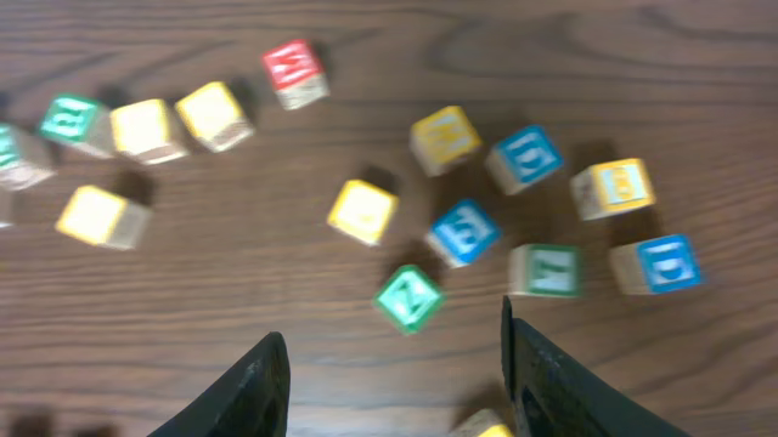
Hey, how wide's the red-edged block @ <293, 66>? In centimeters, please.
Around 3.2 centimeters across.
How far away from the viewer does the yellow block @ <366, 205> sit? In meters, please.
Somewhere near 0.239 meters.
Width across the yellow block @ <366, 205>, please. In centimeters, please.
3.3 centimeters, roughly.
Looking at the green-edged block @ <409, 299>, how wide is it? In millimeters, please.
Something like 32 millimeters.
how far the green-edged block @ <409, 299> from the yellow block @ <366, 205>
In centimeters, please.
That's roughly 6.1 centimeters.
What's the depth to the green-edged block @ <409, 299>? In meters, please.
It's about 0.229 meters away.
